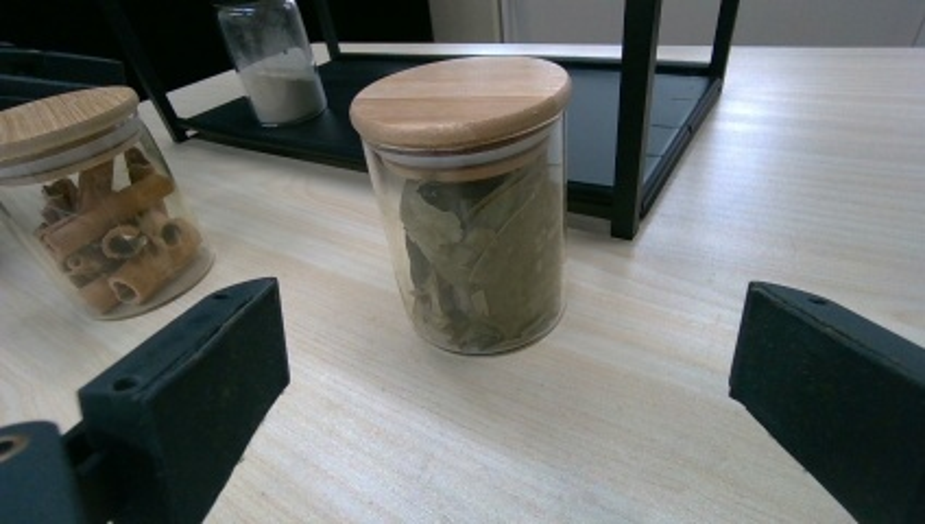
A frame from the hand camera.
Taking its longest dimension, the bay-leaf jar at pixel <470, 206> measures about 10.4 cm.
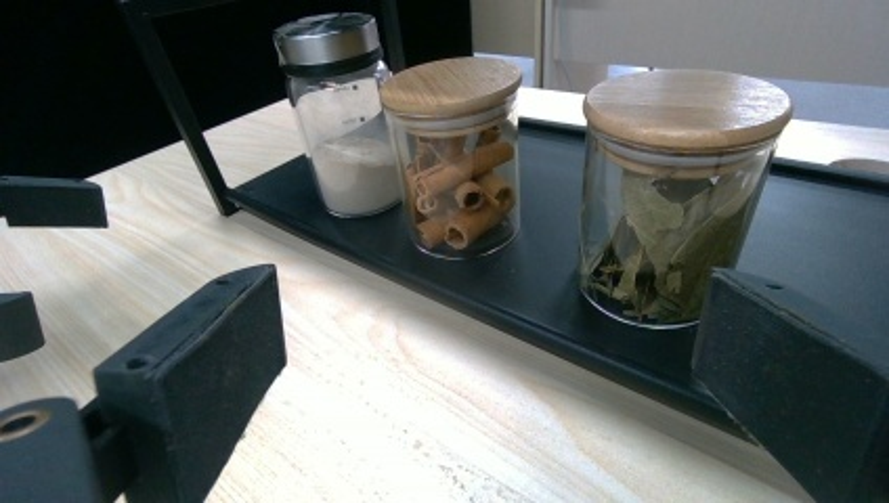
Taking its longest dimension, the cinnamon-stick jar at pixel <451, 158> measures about 9.7 cm.
